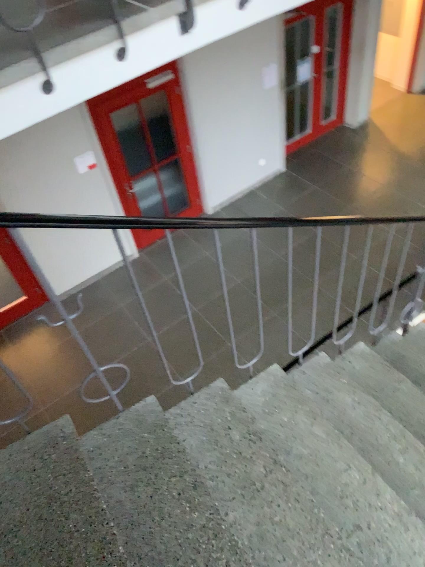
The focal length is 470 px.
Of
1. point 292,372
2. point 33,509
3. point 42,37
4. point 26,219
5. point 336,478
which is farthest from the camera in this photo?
point 292,372

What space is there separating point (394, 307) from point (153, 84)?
5.79 ft

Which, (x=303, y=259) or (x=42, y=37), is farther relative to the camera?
(x=303, y=259)

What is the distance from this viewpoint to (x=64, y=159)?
4.97 meters

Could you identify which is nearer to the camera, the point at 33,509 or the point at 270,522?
the point at 33,509

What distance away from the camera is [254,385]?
6.77ft

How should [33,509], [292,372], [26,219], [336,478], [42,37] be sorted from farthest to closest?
[292,372], [336,478], [42,37], [33,509], [26,219]

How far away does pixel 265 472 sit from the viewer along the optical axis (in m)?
1.71

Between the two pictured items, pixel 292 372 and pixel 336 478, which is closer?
pixel 336 478

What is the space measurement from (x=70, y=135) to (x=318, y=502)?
4338 millimetres

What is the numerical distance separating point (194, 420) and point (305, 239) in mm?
829

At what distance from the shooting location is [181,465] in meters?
1.58

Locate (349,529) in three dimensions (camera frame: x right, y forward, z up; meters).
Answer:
(0.48, 1.63, -0.87)

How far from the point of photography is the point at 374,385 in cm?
235

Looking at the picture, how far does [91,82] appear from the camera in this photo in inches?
64.8

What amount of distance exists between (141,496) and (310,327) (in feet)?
3.26

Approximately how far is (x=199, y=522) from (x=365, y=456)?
34.0 inches

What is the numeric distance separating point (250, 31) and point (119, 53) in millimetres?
582

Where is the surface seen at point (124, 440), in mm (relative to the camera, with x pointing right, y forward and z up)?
(-307, 1645, -572)

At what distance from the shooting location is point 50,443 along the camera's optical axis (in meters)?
1.50

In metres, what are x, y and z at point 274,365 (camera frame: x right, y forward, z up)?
(0.28, 2.12, -0.40)

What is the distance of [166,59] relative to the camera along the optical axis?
1.79 metres

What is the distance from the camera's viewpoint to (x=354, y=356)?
2494mm
